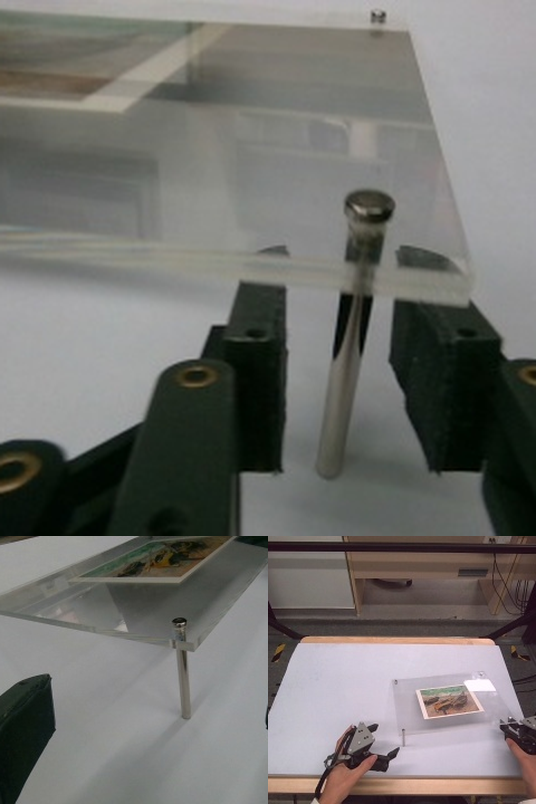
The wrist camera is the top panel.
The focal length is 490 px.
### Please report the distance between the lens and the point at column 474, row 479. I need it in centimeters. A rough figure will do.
11

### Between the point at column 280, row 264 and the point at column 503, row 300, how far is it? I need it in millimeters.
111

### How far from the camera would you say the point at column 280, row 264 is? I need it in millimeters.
62

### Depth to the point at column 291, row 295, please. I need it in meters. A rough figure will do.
0.15

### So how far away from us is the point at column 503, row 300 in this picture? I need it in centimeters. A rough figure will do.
15

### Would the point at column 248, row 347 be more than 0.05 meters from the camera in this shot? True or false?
true

